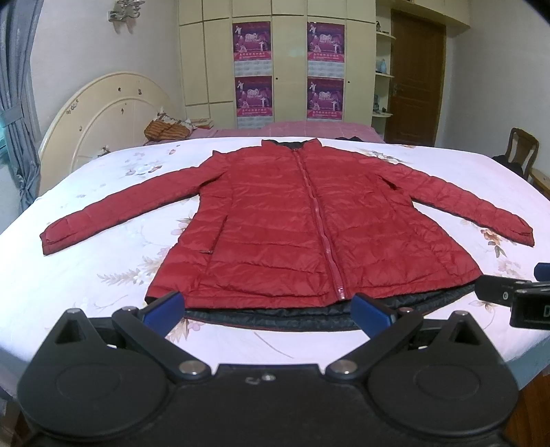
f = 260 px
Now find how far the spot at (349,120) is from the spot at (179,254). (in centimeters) Estimated: 269.7 cm.
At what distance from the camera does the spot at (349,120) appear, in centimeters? 251.8 cm from the camera.
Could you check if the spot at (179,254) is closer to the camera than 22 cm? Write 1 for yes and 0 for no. 0
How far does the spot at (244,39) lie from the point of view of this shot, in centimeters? Estimated at 205.2 cm.
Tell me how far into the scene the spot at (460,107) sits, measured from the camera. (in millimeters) The spot at (460,107) sits about 2262 mm away.
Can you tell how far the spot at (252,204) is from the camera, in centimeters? 46.8 cm or so.
